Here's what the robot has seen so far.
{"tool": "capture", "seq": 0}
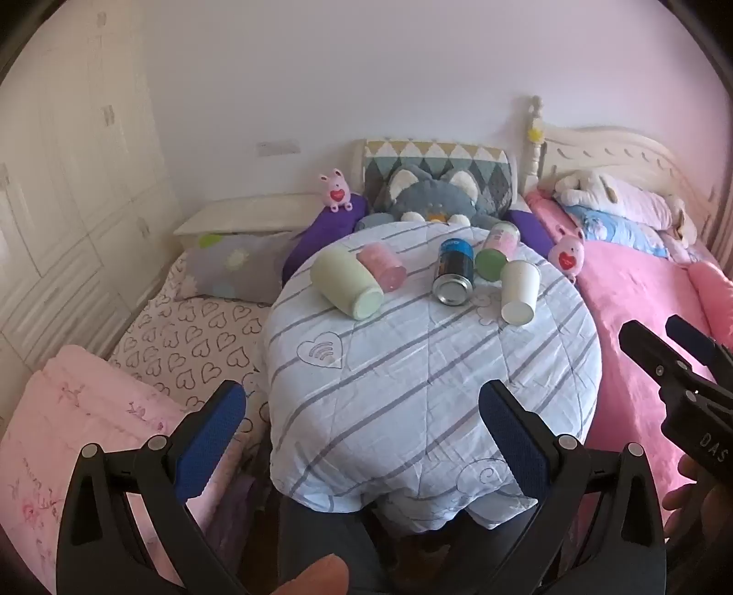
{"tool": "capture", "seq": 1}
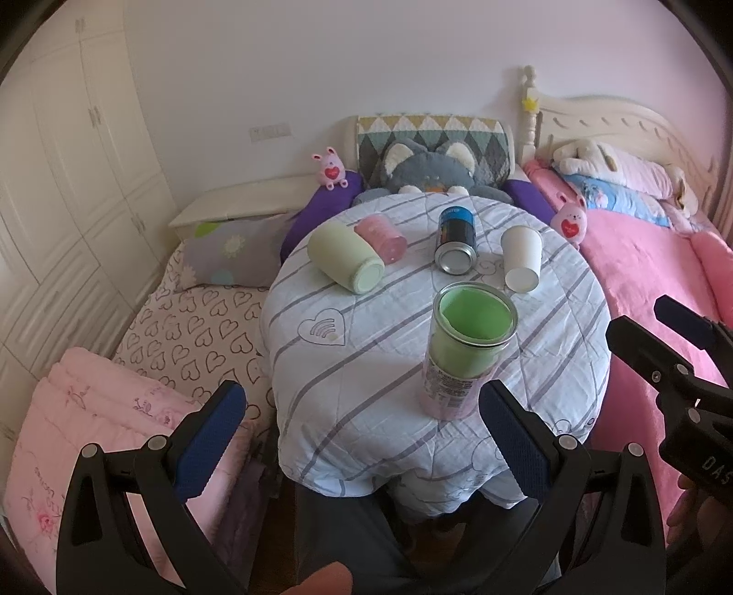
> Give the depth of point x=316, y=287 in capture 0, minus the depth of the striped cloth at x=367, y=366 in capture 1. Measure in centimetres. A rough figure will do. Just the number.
12
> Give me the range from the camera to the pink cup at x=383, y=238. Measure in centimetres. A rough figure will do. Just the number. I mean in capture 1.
42
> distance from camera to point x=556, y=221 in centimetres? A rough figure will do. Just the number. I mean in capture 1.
65
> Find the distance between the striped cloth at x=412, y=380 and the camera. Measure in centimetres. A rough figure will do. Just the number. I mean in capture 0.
34
